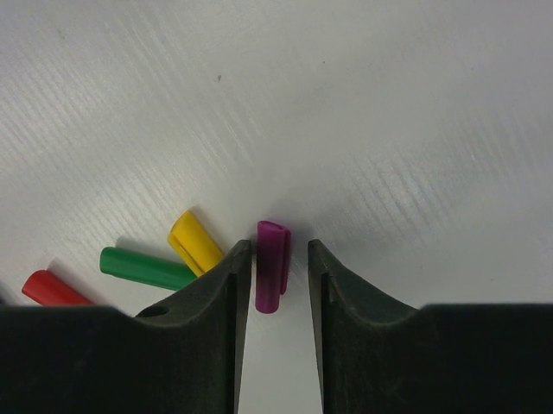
[request] Would the purple cap at pixel (273,236) make it through a 40 millimetres-wide passage?
[reply] yes
[request] What's the 3D distance the purple cap at pixel (273,236) to the red-ended pen at pixel (43,286)? (in millimeters)
[reply] Around 104 millimetres, point to point.
[request] What's the distance from my viewpoint to the red-ended pen at pixel (43,286)? (in millimeters)
[reply] Around 147 millimetres.
